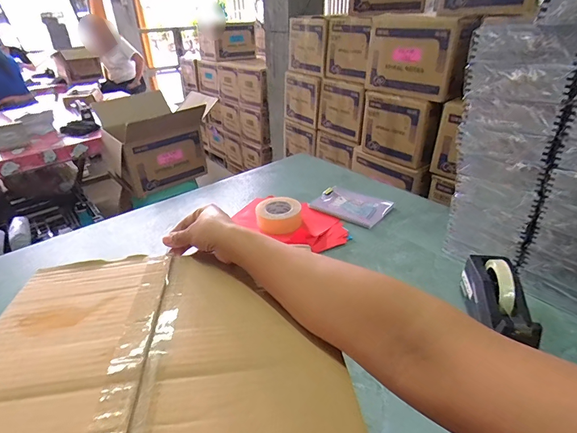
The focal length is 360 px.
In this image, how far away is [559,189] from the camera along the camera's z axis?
669mm

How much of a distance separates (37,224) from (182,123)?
1.28 metres

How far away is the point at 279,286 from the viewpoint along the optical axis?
0.34 m

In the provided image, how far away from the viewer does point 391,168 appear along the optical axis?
6.276 ft

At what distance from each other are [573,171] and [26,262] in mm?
1276

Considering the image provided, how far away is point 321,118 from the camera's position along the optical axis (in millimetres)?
2338

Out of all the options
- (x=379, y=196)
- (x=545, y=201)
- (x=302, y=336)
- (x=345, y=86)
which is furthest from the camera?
(x=345, y=86)

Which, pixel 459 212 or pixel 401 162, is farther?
pixel 401 162

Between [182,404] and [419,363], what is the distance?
7.06 inches

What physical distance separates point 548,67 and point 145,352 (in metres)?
0.74

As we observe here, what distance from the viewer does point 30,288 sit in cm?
40.2

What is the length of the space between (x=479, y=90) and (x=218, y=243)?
1.892 ft

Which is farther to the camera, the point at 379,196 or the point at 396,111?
the point at 396,111

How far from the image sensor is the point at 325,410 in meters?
0.27

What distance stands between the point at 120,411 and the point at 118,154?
1.79m

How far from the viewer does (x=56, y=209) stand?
2.39 metres

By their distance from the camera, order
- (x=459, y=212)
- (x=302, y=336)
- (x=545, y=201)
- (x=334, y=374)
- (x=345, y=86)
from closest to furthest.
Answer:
(x=334, y=374) → (x=302, y=336) → (x=545, y=201) → (x=459, y=212) → (x=345, y=86)

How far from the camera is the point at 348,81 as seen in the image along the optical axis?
2.03 metres

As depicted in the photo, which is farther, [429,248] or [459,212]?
[429,248]

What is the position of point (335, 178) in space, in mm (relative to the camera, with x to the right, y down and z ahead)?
(179, -146, 1387)

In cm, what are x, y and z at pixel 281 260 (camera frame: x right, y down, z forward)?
(-0.6, 4.2, 33.9)

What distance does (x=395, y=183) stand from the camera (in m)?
1.89

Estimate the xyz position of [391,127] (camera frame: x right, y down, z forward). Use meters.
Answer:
(0.501, -0.436, 1.762)
